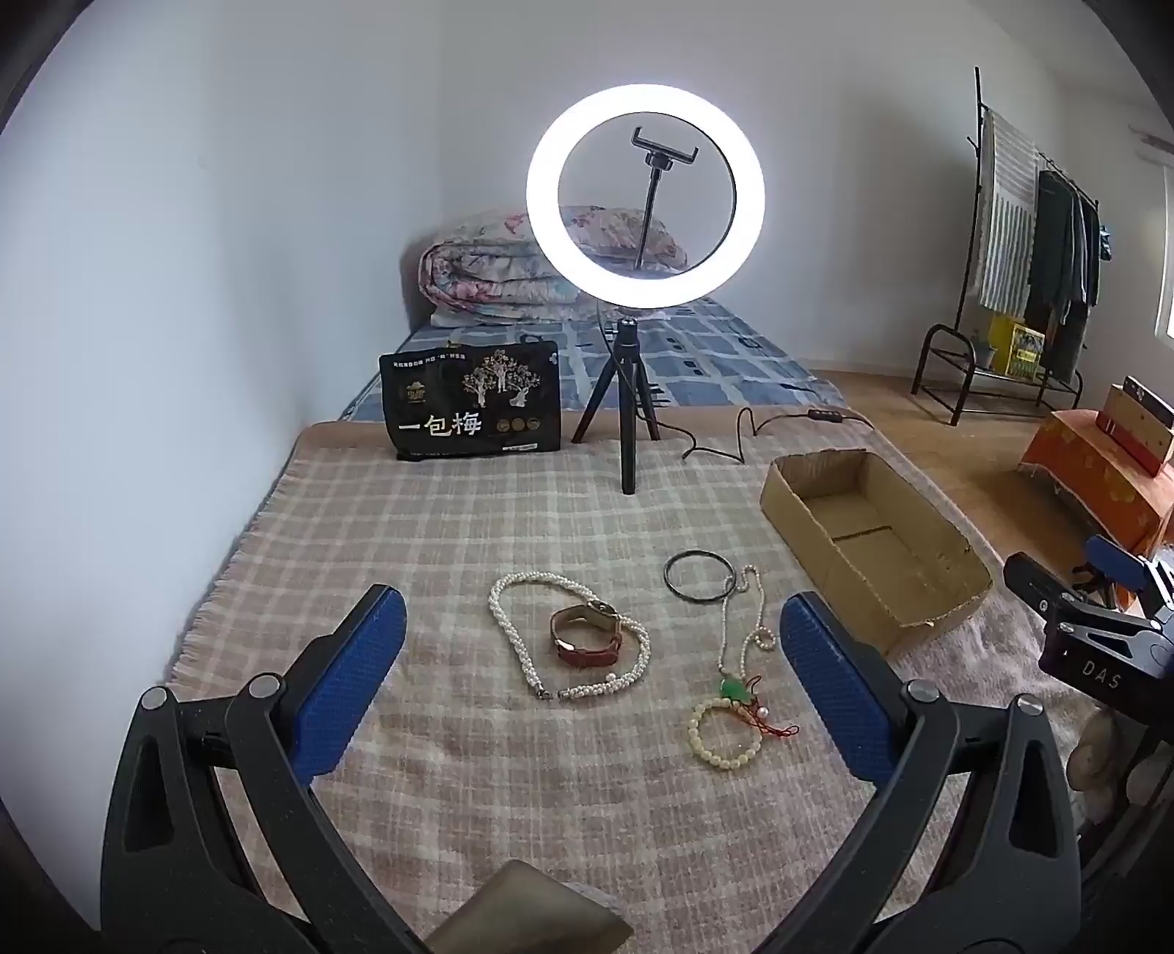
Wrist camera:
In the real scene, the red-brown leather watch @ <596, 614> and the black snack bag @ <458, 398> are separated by 336 millimeters, point to point.
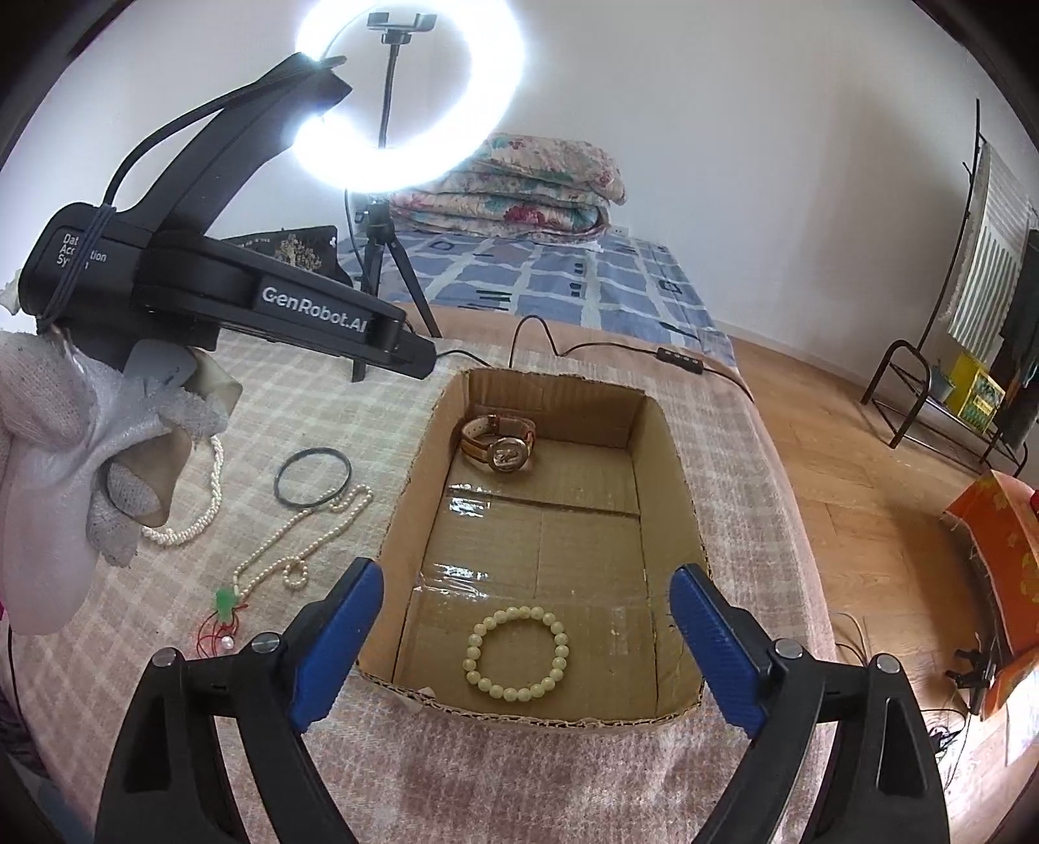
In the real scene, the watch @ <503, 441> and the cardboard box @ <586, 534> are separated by 94 millimeters, point to point.
